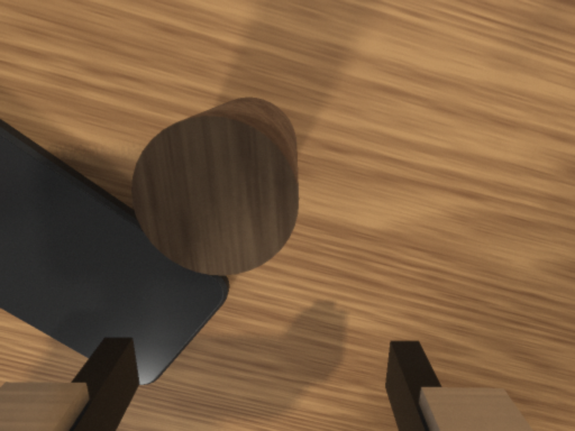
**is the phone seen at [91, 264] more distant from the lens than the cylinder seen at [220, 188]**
yes

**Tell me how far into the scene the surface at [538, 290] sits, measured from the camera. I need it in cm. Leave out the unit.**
16.5

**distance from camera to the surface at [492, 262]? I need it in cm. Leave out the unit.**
16.1

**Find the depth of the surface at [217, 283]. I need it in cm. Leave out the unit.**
15.7

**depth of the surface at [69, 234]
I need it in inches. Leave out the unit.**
5.9

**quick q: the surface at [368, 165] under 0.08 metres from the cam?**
no

